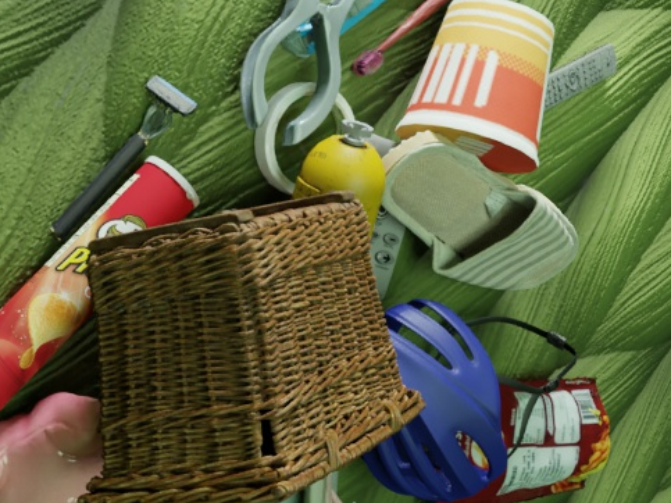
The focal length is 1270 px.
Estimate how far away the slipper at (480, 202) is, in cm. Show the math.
Opposite edges: (384, 157), (571, 262)
Physical span across the line of sight ≈ 19.0 cm
Span in the image = √((571 - 384)² + (262 - 157)²) = 214 px
Depth = focal length × physical span / span in the image = 1270 × 19.0 / 214 = 112.8 cm
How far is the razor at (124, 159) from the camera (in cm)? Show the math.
Opposite edges: (186, 94), (50, 232)
Physical span across the line of sight ≈ 14.5 cm
Span in the image = √((186 - 50)² + (232 - 94)²) = 194 px
Depth = focal length × physical span / span in the image = 1270 × 14.5 / 194 = 94.9 cm
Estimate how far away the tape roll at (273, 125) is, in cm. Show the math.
Opposite edges: (341, 94), (268, 184)
Physical span across the line of sight ≈ 9.5 cm
Span in the image = √((341 - 268)² + (184 - 94)²) = 116 px
Depth = focal length × physical span / span in the image = 1270 × 9.5 / 116 = 104.0 cm
